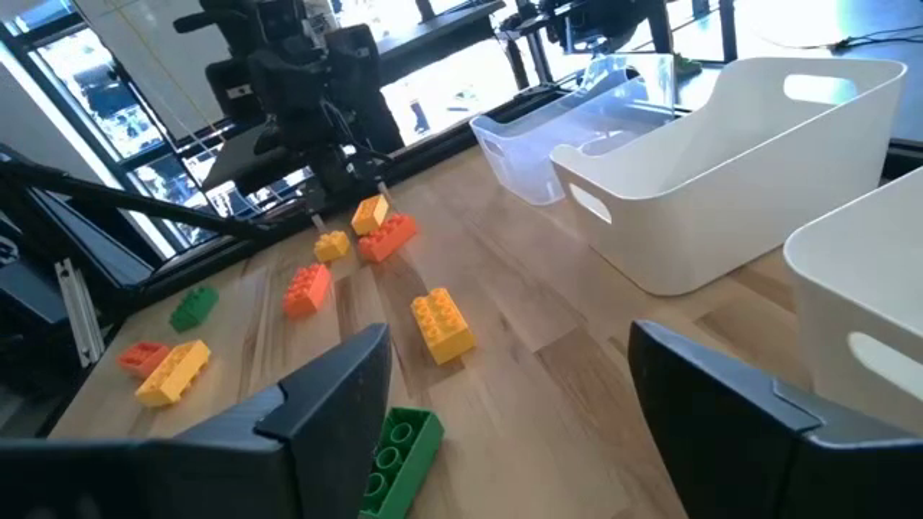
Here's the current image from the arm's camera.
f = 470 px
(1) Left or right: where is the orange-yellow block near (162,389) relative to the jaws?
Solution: Left.
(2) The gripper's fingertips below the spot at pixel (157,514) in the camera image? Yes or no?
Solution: No.
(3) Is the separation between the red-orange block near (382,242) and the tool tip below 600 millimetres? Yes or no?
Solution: Yes.
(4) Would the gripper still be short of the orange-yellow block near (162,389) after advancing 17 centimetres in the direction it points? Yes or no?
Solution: Yes.
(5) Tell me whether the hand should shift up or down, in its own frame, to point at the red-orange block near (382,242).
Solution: Down.
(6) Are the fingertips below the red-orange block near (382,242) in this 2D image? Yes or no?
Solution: Yes.
